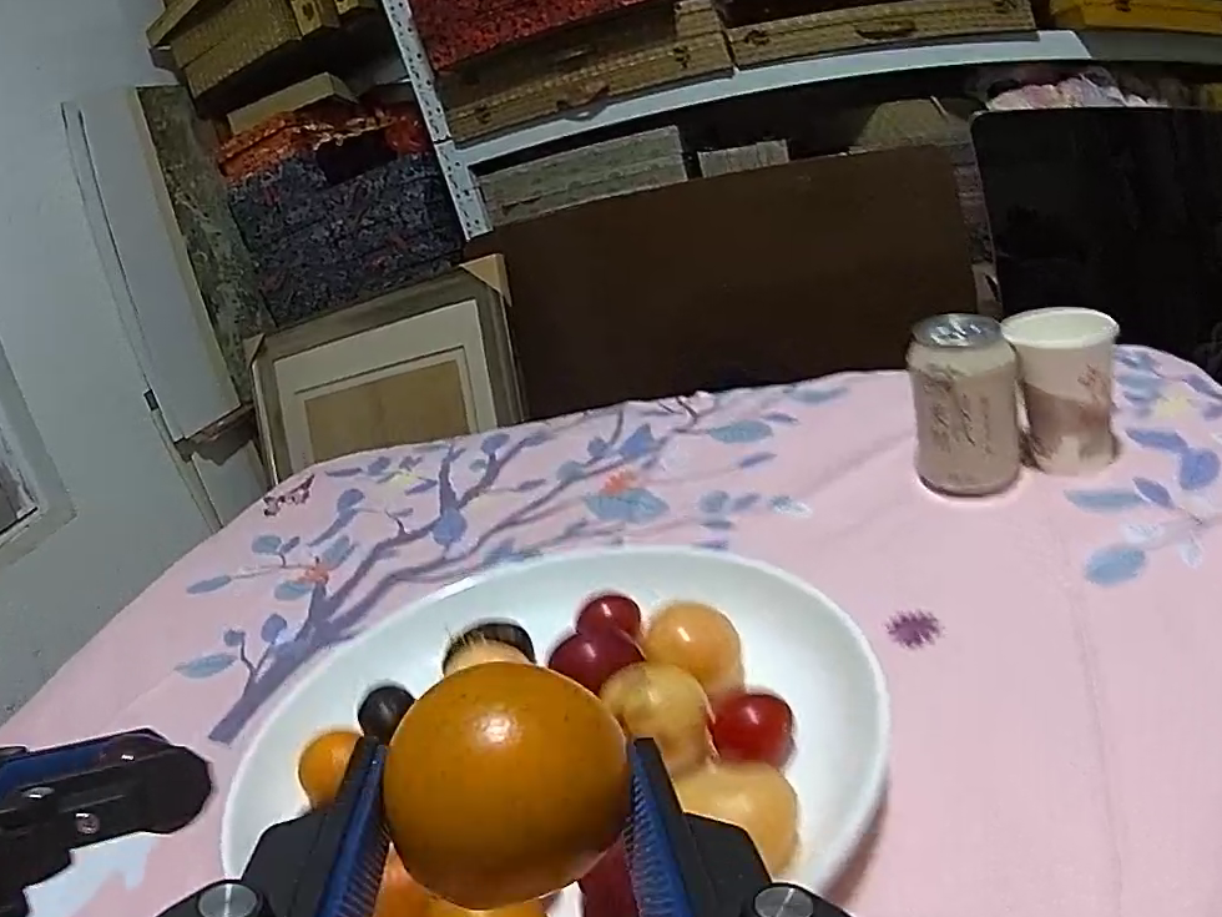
If someone viewed this photo upside down, would the orange at 506,765 look lower than the paper cup to them?
=> no
Would the white plate at 804,653 be on the right or left hand side of a person facing the camera head-on?
=> left
In a mirrored copy of this image, which would be further left, the paper cup or the dark fruit at 590,659?
=> the paper cup
Poking the paper cup so it drifts toward the orange at 506,765: right or left side, as the camera sees it?
=> right
Pushing it toward the image centre, which direction does the white plate at 804,653 go: left or right?
=> left
